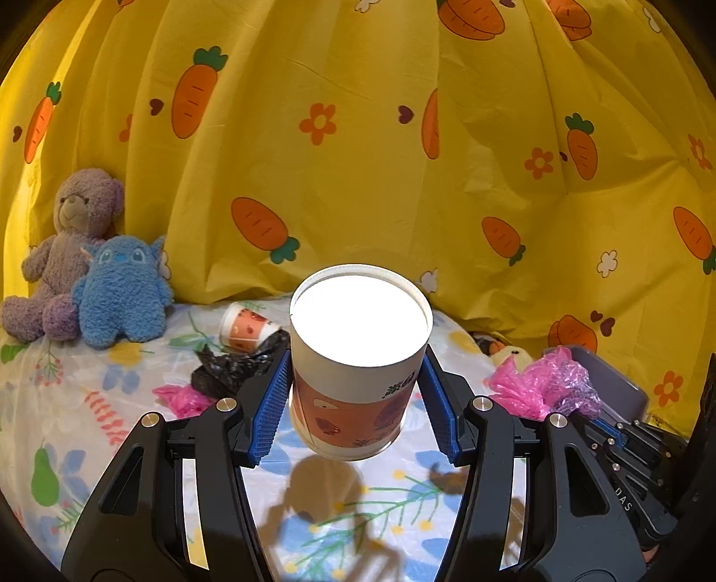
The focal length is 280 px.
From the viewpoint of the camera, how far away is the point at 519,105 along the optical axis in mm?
422

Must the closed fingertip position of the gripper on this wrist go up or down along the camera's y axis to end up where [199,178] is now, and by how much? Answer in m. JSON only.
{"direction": "up", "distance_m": 0.195}

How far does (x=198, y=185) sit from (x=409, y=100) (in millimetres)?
359

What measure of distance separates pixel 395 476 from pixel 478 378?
0.242m

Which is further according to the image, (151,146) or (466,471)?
(151,146)

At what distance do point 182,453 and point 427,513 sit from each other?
0.255m

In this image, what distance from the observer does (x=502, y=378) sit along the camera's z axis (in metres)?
0.165

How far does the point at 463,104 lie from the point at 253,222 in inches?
20.54

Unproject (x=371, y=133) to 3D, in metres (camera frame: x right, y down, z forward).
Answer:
(0.029, -0.252, 0.403)

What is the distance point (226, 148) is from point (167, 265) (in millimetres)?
227

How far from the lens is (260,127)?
1.369ft

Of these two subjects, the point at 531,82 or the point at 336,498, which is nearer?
the point at 336,498

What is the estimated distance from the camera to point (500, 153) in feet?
1.696

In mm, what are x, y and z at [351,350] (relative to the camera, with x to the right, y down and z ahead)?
(-1, 22, 90)

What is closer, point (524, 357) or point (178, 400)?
point (178, 400)

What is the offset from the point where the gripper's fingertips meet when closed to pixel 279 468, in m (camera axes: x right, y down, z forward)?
(-0.077, 0.155, 0.097)

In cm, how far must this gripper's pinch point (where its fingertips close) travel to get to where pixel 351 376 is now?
4.3

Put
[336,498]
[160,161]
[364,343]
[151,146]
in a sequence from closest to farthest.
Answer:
[364,343], [336,498], [151,146], [160,161]

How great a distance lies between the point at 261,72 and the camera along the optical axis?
0.356m

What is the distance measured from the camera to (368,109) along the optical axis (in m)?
0.382

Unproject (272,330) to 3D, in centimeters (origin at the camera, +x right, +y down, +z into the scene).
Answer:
(-11.7, 6.5, 37.4)

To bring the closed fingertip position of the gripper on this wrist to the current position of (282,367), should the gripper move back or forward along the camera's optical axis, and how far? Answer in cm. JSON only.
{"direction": "back", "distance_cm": 2.7}

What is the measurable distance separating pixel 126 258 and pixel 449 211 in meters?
0.635

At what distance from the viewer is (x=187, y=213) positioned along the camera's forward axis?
36.1 centimetres

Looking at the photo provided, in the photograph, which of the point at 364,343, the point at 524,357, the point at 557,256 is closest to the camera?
the point at 364,343

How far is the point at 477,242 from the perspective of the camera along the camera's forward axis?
0.608 metres

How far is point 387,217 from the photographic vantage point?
46.5cm
